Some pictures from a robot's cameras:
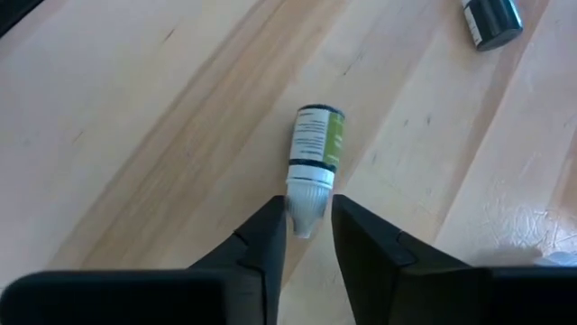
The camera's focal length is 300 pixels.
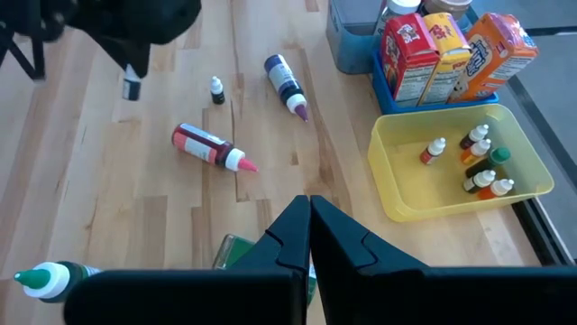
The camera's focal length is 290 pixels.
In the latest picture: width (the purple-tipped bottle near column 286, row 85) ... 35 millimetres
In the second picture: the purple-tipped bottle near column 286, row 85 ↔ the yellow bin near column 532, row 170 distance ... 326 millimetres
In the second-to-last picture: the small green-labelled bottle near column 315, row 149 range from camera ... 105 millimetres
